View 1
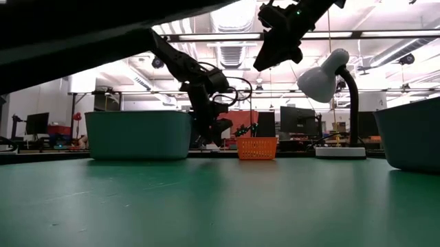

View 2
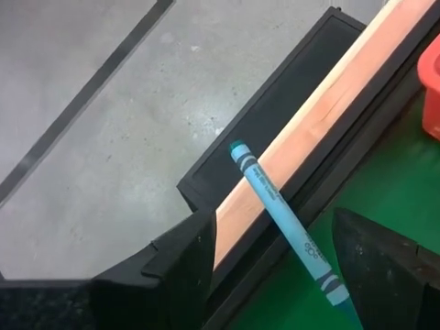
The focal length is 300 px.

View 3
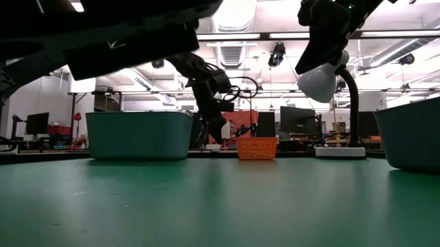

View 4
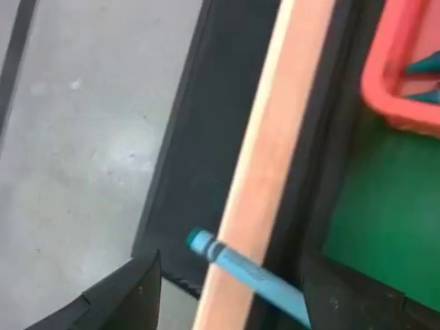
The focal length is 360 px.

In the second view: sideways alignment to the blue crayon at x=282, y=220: right by 4 mm
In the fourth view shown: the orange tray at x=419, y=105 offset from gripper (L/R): right by 45 mm
